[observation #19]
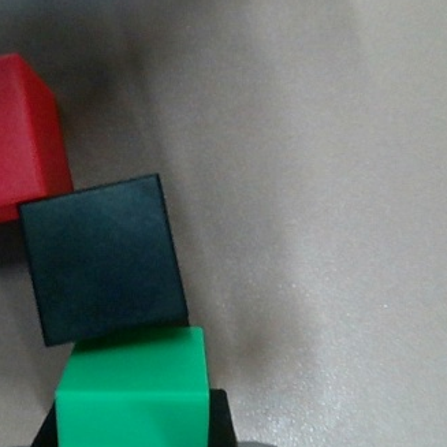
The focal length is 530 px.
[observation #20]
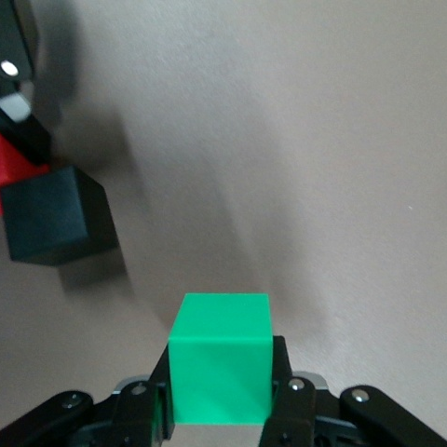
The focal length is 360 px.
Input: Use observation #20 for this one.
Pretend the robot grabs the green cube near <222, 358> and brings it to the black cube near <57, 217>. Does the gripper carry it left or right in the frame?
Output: left
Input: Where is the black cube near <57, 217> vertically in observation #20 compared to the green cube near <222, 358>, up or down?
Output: up
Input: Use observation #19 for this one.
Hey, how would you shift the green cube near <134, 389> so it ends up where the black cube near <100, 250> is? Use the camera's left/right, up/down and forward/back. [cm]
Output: 0.8 to the left, 3.1 up, 0.3 forward
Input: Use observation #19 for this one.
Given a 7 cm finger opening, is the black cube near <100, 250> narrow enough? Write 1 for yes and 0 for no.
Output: 1
